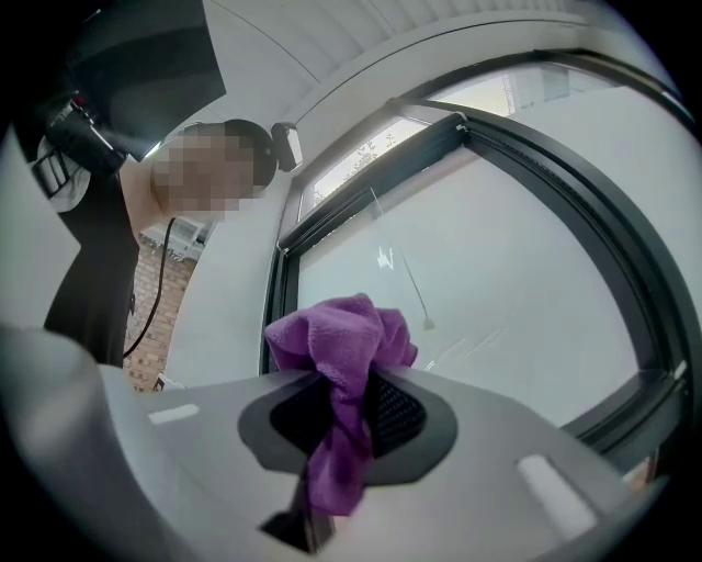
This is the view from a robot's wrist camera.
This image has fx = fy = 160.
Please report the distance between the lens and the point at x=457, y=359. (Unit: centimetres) Depth: 27.2 cm.
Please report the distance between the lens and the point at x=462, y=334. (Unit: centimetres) Depth: 28.6 cm.
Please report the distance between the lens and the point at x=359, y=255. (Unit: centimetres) Depth: 53.6 cm.
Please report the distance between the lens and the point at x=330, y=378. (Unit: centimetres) Depth: 8.4 cm.
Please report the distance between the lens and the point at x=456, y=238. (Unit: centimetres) Depth: 36.4 cm.
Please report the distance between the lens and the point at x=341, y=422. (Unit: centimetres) Depth: 8.3 cm.
